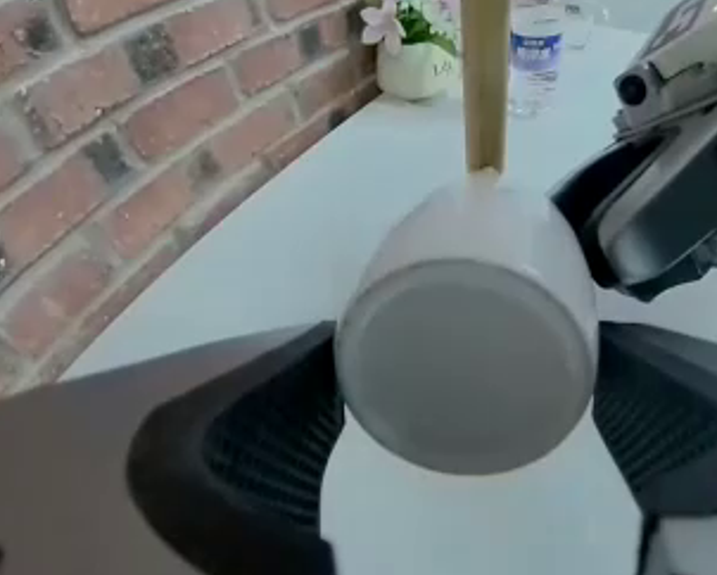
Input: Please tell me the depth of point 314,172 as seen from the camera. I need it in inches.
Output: Somewhere near 15.7 inches.
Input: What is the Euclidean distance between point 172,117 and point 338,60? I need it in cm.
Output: Looks like 22.9 centimeters.
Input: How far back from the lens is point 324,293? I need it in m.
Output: 0.305 meters or so.
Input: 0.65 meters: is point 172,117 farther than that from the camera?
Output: No.
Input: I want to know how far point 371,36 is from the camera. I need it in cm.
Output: Estimated at 36.9 centimeters.
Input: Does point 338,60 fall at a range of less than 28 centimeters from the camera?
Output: No.
